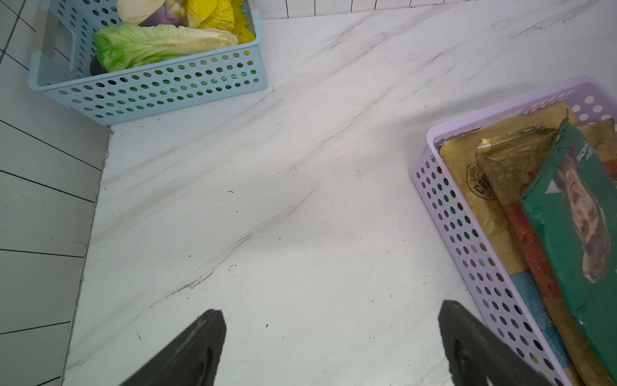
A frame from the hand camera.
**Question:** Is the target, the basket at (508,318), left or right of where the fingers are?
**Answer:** Right.

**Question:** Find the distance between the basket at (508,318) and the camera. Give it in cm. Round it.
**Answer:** Approx. 21 centimetres.

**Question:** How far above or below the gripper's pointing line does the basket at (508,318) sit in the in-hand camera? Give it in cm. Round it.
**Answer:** Down 11 centimetres.

